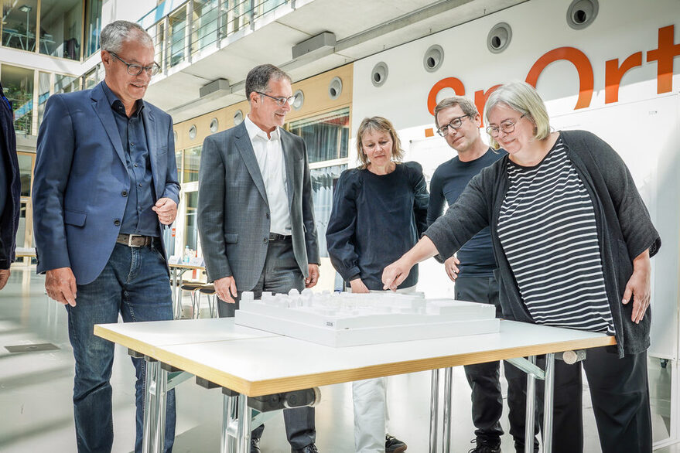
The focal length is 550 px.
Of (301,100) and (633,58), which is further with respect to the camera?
(301,100)

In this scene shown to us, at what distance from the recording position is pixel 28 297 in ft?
27.0

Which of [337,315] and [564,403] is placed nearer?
[337,315]

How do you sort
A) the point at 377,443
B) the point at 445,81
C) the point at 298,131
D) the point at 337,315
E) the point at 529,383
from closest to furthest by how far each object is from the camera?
the point at 337,315
the point at 529,383
the point at 377,443
the point at 445,81
the point at 298,131

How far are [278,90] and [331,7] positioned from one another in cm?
414

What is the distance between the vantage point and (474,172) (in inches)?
96.3

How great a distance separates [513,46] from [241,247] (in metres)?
4.06

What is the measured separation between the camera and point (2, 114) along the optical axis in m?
1.74

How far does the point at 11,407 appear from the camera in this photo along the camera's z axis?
9.86 feet

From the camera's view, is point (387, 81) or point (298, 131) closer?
point (387, 81)

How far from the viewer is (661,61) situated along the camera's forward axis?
4.14 meters

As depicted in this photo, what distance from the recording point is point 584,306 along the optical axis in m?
1.58

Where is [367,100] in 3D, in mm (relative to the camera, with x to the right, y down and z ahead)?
(352, -1599, 6934)

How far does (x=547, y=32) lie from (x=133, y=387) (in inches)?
175

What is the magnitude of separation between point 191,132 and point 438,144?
6719 mm

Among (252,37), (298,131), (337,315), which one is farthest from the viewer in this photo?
(298,131)

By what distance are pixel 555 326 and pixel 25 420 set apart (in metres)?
2.61

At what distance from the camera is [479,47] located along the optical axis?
553 centimetres

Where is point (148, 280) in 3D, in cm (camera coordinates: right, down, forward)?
(-66, 19, 190)

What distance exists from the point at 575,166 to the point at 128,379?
10.5ft

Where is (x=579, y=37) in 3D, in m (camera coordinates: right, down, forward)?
(2.05, -1.61, 4.68)

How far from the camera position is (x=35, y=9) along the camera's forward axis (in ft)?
52.8

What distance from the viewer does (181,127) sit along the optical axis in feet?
37.7
